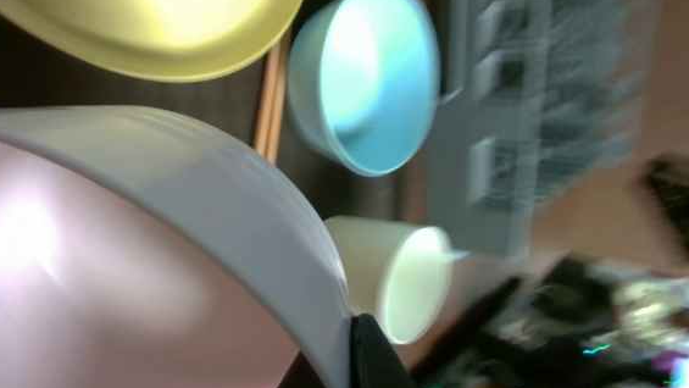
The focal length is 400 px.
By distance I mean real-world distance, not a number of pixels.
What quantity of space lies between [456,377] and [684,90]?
702mm

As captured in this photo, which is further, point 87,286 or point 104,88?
point 104,88

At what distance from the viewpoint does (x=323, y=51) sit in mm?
214

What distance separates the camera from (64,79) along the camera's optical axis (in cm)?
16.8

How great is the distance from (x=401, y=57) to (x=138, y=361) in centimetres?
25.3

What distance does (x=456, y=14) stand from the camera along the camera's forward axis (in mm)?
339

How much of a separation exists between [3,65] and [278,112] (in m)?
0.14

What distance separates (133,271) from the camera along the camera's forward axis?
0.423ft

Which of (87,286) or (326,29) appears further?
(326,29)

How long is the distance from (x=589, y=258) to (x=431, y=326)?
660 mm

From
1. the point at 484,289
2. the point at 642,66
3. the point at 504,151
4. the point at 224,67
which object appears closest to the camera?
the point at 224,67

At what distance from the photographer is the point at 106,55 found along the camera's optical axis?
16.9 centimetres

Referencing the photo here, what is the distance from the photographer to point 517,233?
1.144 ft

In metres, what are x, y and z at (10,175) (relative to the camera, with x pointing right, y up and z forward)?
(-0.086, 0.005, 0.100)

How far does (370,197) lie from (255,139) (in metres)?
0.13

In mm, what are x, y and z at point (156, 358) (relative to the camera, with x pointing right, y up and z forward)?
(-65, -57, 136)

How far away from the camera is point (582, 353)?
45.3cm

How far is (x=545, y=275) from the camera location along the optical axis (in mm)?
810

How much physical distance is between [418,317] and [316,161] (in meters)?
0.13

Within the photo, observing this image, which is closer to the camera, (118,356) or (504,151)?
(118,356)

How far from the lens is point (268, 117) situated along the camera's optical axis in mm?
246

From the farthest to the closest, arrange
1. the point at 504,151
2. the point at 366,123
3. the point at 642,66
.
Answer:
the point at 642,66, the point at 504,151, the point at 366,123

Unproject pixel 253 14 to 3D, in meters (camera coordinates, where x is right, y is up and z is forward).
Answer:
(-0.052, 0.102, 0.224)
